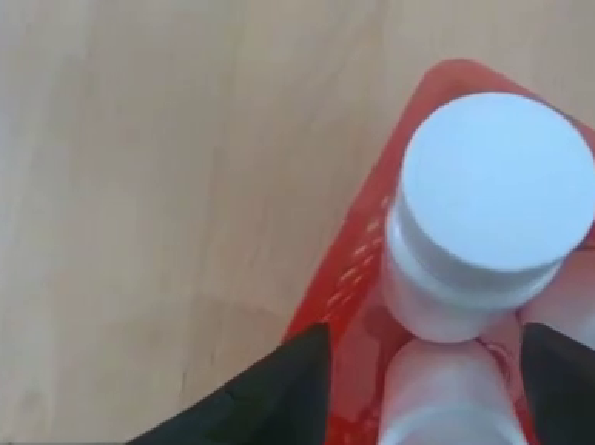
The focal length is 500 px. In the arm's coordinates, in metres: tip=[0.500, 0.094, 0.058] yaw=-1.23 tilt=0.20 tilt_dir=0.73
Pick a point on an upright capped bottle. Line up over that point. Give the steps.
Upright capped bottle: pixel (489, 207)
Where the gripper would land: (418, 299)
Gap right in the image ≈ 0.010 m
Gap up in the image ≈ 0.035 m
Image right, in the arm's axes = (cos(yaw), sin(yaw)) = (cos(-1.23), sin(-1.23)) = (0.334, -0.942)
Image up, in the arm's axes = (-sin(yaw), cos(yaw)) = (0.942, 0.334)
Move = gap right * image right + gap up * image up = 0.010 * (0.334, -0.942) + 0.035 * (0.942, 0.334) = (0.036, 0.002) m
Target = tip + move = (0.500, 0.094) + (0.036, 0.002) = (0.536, 0.096) m
Distance to move = sqrt(0.036^2 + 0.002^2) = 0.036 m
Lined up already (within 0.02 m)? 0.036 >= 0.02, so no
